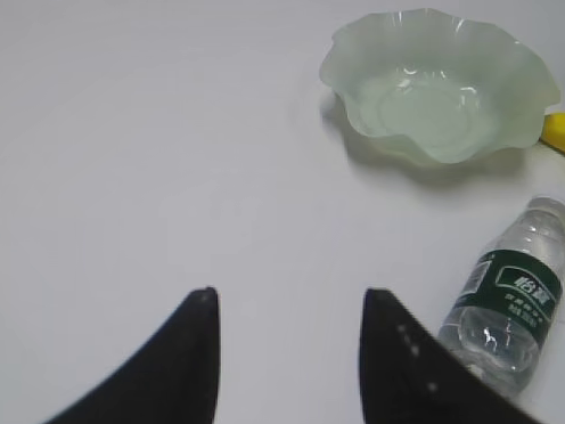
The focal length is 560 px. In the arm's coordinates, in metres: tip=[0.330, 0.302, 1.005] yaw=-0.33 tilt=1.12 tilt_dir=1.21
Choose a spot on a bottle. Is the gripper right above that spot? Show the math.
Bottle: pixel (510, 295)
Spot straight below the gripper: below the image
Gap right in the image ≈ 0.150 m
Gap up in the image ≈ 0.126 m
Image right, in the arm's axes = (cos(yaw), sin(yaw)) = (cos(-0.33), sin(-0.33)) = (0.946, -0.324)
Image up, in the arm's axes = (-sin(yaw), cos(yaw)) = (0.324, 0.946)
Move = gap right × image right + gap up × image up = 0.150 × (0.946, -0.324) + 0.126 × (0.324, 0.946) = (0.183, 0.071) m
New position = tip + move = (0.330, 0.302) + (0.183, 0.071) = (0.513, 0.373) m
Distance to move = √(0.183² + 0.071²) = 0.196 m
Lined up (within 0.02 m)? 0.196 ≥ 0.02, so no
